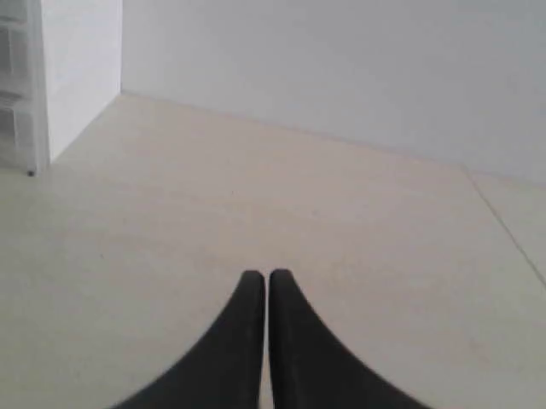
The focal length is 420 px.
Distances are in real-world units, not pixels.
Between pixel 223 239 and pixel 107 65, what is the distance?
323 mm

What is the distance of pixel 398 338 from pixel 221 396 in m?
0.342

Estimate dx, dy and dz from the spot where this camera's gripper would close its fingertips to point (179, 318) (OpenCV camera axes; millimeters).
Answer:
(-72, 71, 212)

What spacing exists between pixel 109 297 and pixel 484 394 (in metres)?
0.306

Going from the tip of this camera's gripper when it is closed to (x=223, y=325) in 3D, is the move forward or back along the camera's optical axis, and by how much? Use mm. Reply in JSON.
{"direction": "back", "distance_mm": 35}

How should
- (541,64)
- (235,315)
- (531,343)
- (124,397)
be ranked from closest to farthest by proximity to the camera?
1. (235,315)
2. (124,397)
3. (531,343)
4. (541,64)

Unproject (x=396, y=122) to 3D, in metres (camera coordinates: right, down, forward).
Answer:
(0.199, -0.105, 0.674)

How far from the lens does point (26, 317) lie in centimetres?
30.4

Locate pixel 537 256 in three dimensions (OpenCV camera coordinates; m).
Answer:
(0.334, 0.087, 0.532)

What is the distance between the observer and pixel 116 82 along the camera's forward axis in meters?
0.635

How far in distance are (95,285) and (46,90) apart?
0.690 feet

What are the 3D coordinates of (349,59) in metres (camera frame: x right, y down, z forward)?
(0.115, -0.191, 0.627)

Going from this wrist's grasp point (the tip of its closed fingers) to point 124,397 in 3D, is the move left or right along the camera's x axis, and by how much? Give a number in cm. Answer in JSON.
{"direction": "left", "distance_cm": 9.4}

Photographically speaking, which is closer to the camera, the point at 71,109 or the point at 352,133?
the point at 71,109

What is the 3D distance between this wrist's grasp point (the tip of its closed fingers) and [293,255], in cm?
31.3

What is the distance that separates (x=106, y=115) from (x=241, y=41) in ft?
0.727

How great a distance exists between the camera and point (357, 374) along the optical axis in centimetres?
7.0

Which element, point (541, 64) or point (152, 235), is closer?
point (152, 235)

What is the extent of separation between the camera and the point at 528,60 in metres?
0.617

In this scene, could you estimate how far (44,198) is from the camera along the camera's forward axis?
1.374 feet

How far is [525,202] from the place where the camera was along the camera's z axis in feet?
2.184

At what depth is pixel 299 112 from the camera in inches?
26.45

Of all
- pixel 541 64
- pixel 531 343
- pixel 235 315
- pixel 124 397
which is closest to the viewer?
pixel 235 315

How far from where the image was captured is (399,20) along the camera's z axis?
596 mm

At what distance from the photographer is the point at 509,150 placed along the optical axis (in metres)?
0.692

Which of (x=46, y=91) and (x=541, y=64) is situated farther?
(x=541, y=64)

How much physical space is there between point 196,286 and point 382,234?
0.239m
